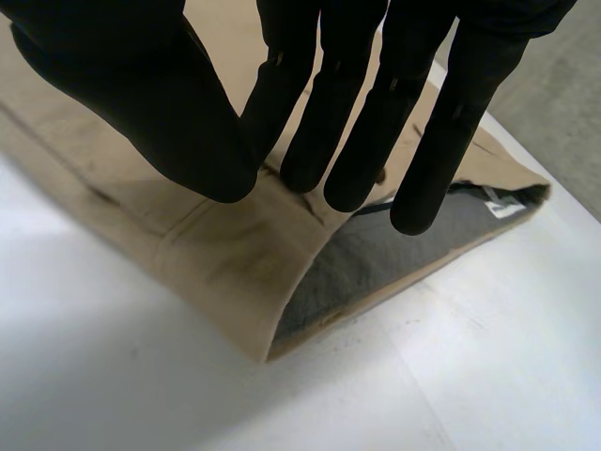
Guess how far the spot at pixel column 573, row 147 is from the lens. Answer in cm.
55.2
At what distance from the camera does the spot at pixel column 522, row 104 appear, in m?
0.595
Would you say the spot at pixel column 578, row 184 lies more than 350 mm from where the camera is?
yes
